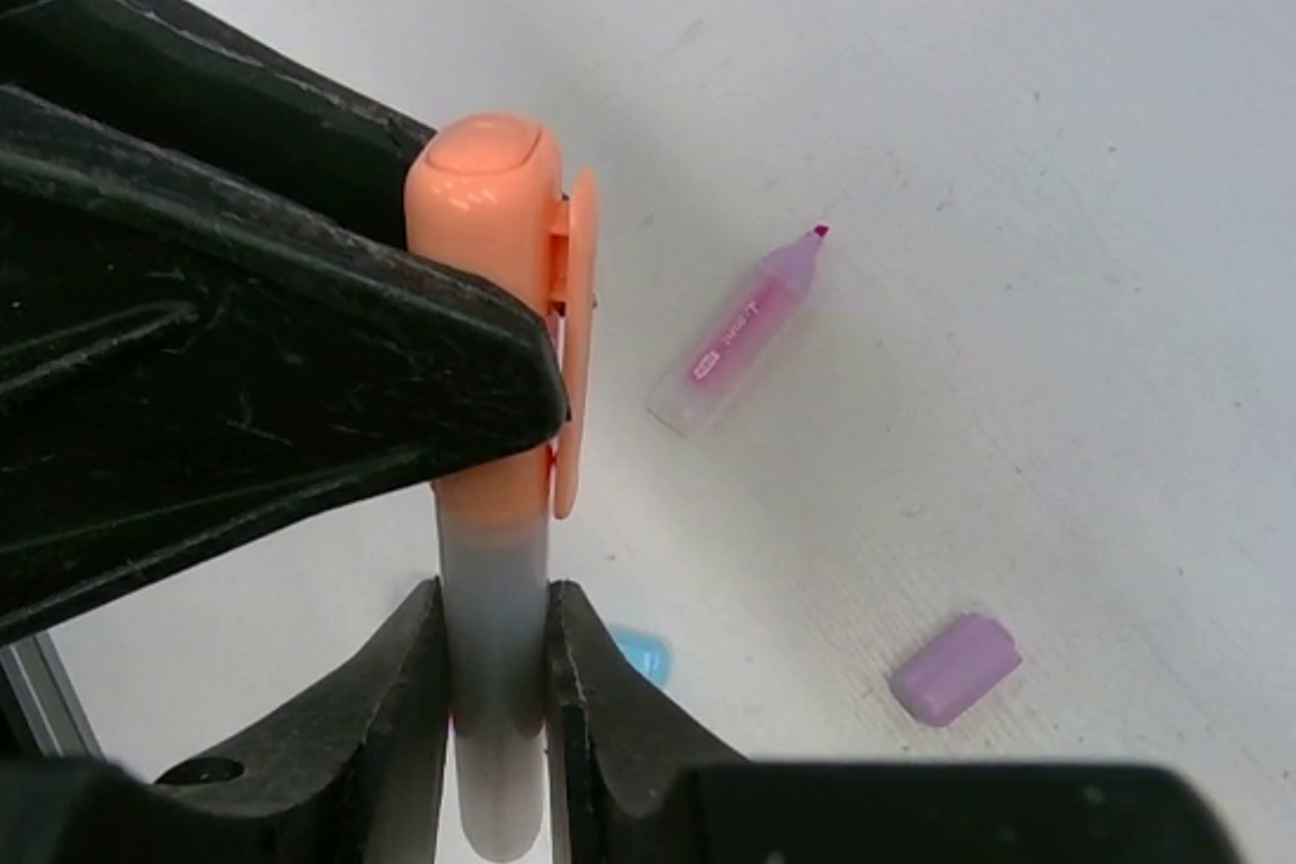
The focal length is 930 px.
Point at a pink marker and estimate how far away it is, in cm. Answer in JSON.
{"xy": [690, 393], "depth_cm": 37.6}
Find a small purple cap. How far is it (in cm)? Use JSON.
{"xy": [973, 652], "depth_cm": 32.5}
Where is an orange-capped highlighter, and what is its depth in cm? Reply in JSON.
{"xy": [489, 211], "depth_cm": 9.3}
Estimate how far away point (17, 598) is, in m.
0.100
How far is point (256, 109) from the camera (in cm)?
10.7
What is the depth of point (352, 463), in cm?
9.9
